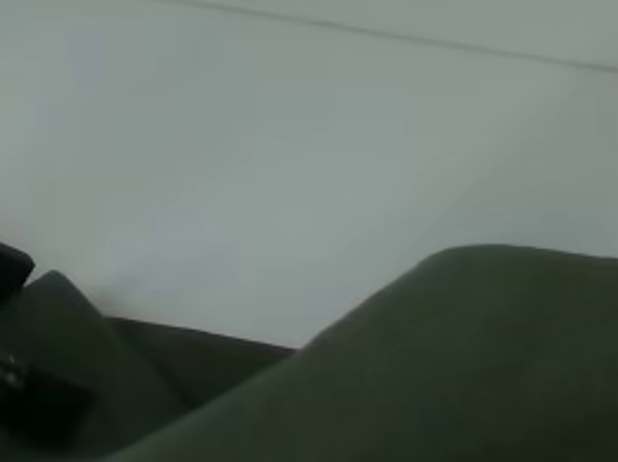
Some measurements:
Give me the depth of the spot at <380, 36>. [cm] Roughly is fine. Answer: 51 centimeters
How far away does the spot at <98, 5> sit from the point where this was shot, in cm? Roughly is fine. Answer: 61 centimeters
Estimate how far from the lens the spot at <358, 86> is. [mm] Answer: 492 millimeters
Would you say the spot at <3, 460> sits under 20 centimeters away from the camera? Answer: no
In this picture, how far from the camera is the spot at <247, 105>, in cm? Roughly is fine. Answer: 51 centimeters
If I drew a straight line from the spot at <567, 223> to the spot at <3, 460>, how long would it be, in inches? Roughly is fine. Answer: 6 inches
